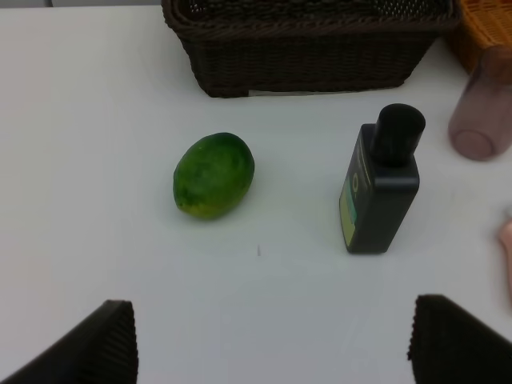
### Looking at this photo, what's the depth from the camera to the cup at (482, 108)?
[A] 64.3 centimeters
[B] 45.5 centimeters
B

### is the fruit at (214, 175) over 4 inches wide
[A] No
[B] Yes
A

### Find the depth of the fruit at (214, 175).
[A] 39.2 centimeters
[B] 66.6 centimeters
A

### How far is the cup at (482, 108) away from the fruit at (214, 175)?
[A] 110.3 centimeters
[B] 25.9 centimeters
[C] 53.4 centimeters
B

